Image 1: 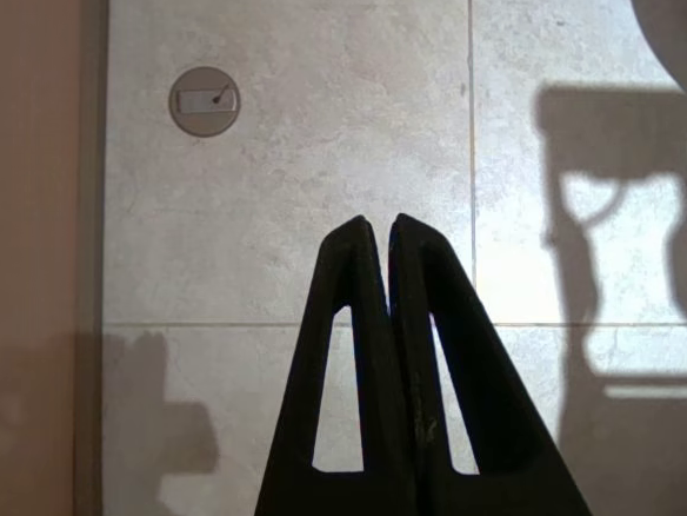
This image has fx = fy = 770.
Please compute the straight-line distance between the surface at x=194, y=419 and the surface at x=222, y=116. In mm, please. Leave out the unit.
249

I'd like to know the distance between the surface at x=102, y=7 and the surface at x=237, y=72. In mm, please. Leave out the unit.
119

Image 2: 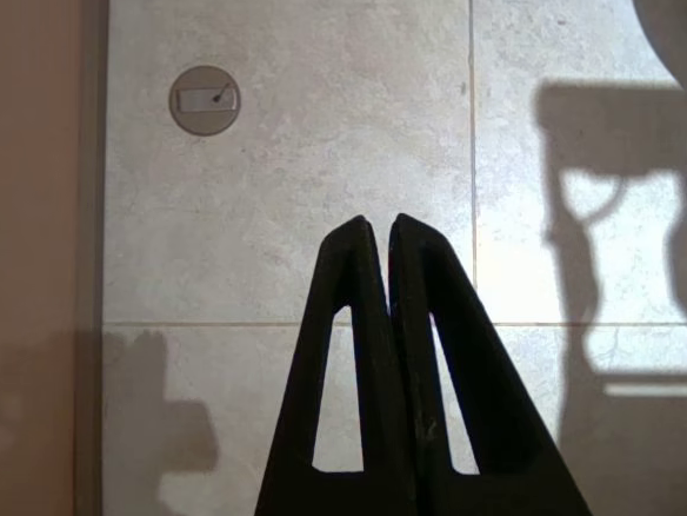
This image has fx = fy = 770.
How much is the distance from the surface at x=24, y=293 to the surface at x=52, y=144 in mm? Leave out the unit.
108

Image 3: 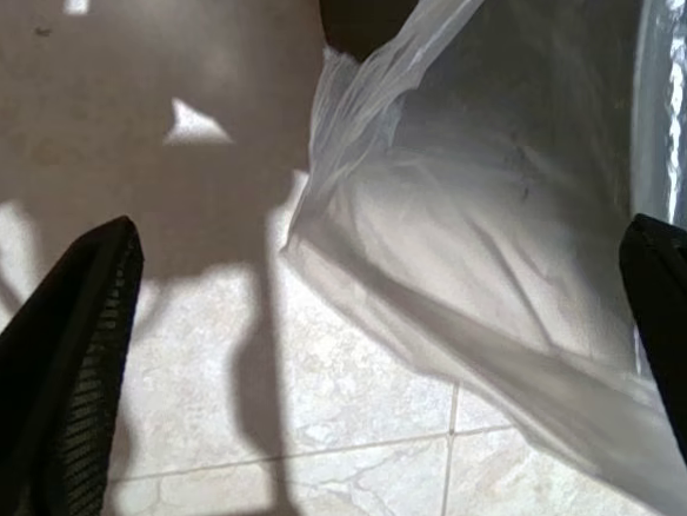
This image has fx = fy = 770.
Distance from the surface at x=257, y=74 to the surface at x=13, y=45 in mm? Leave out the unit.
117

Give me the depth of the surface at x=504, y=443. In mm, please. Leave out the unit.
519

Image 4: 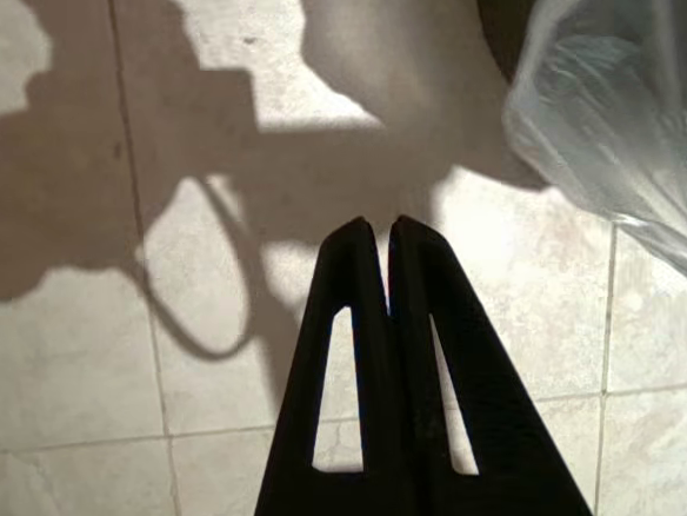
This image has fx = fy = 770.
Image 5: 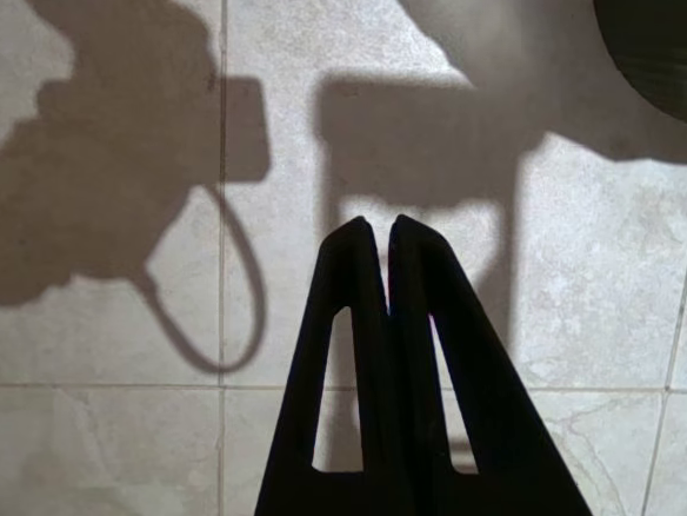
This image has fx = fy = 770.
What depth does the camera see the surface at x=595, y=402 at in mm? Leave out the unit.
528

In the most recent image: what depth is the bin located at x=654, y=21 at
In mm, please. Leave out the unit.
388

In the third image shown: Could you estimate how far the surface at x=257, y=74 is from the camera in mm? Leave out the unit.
390

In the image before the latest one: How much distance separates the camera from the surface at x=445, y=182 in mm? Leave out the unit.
486

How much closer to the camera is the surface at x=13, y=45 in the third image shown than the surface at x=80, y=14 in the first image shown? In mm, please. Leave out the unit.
214

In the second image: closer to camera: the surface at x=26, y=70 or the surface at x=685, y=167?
surface at x=26, y=70

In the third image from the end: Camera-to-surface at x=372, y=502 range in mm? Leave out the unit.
501

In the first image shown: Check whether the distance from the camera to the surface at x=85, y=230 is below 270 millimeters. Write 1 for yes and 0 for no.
0

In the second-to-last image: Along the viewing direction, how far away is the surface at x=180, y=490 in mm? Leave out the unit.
519

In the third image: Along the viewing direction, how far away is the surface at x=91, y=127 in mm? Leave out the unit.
372

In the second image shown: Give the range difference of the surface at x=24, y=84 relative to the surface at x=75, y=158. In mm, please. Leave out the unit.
-83

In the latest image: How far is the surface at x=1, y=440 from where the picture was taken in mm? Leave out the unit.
490

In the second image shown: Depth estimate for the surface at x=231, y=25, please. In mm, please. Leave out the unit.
636

